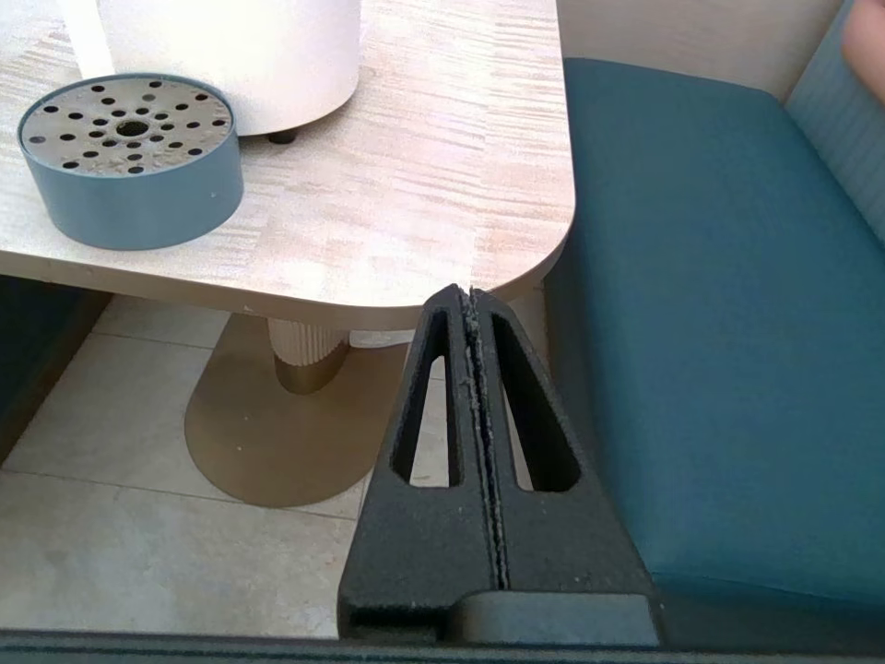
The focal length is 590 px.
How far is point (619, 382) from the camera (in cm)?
72.2
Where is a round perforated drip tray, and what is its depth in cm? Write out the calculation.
Position in the image: (126, 125)
Opposite edges: (23, 125), (231, 125)
Size in the image = 231 - 23 = 208 px
Physical size ≈ 11.5 cm
Depth = focal length * physical size / size in the image = 590 * 11.5 / 208 = 32.6 cm
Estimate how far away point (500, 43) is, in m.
0.584
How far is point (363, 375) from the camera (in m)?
1.148
